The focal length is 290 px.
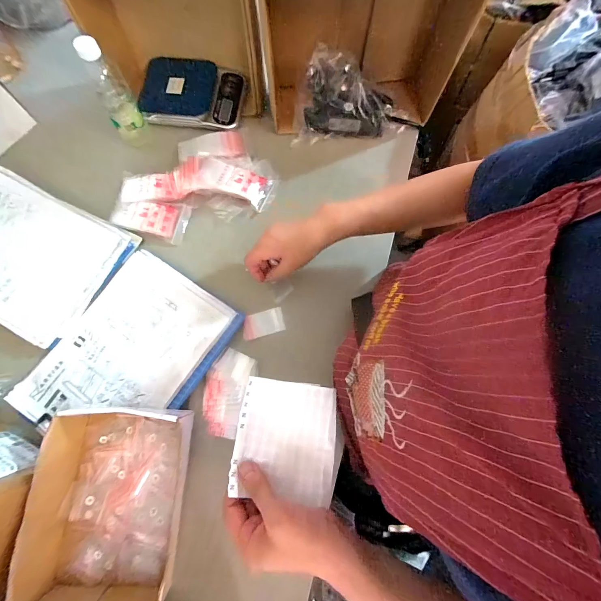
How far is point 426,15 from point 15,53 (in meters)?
0.88

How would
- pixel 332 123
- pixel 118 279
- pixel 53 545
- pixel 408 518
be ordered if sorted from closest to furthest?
pixel 408 518 → pixel 53 545 → pixel 118 279 → pixel 332 123

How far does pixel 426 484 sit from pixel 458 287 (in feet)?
0.49

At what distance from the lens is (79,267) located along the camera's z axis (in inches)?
19.08

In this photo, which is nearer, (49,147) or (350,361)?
(350,361)

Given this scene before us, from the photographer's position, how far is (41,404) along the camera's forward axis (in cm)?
43.2

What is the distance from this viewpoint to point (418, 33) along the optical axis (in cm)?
50.7

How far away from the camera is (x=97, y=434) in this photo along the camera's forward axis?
405 mm

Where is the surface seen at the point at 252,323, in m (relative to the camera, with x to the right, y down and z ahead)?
(-0.079, 0.038, 0.476)

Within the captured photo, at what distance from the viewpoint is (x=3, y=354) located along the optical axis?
1.522ft

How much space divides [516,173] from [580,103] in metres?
0.45

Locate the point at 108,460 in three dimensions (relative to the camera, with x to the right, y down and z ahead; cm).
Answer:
(-26.6, 22.1, 39.5)

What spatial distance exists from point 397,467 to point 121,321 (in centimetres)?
45.3

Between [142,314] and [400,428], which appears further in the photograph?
[142,314]

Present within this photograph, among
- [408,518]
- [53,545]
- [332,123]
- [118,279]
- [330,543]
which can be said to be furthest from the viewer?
[332,123]

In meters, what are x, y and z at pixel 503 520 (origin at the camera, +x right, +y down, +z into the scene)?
(0.114, 0.124, 0.160)

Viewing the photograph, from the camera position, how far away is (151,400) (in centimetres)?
42.8

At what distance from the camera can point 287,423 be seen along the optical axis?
0.33 meters

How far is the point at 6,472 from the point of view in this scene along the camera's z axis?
33.8 cm

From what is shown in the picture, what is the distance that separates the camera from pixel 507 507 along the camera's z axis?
160 millimetres

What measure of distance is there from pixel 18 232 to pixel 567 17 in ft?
3.47

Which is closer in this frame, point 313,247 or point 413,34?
point 313,247
